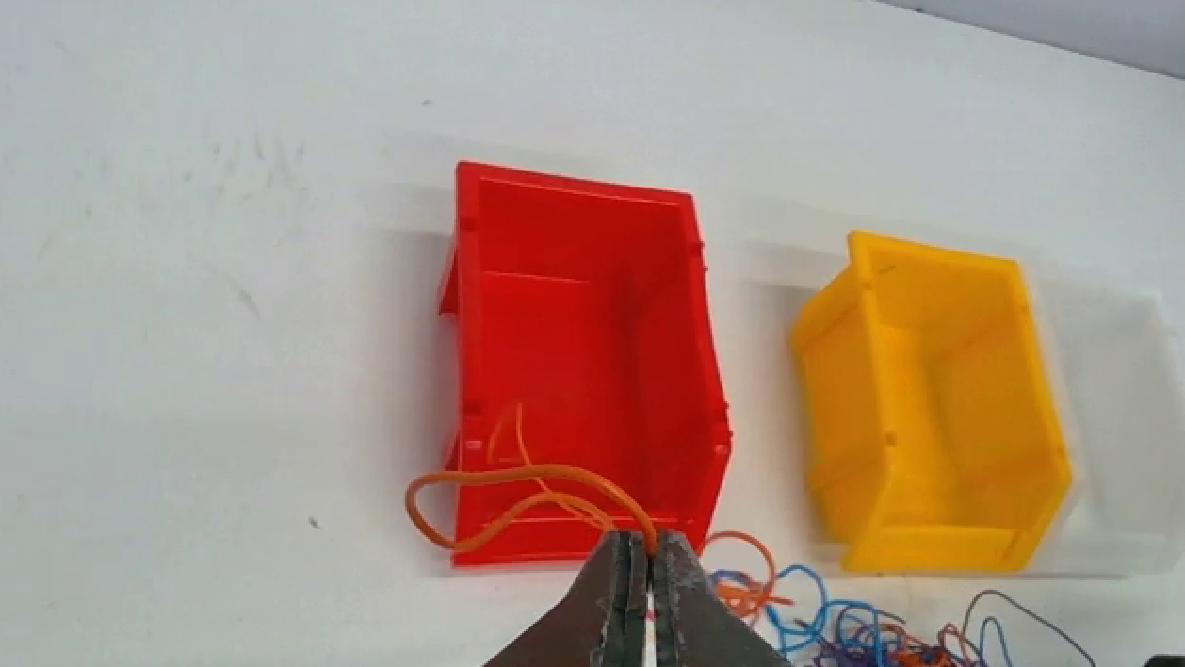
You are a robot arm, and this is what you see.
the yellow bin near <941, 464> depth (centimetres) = 50.7
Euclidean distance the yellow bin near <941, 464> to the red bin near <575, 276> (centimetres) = 25.1
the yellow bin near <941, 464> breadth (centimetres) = 13.3
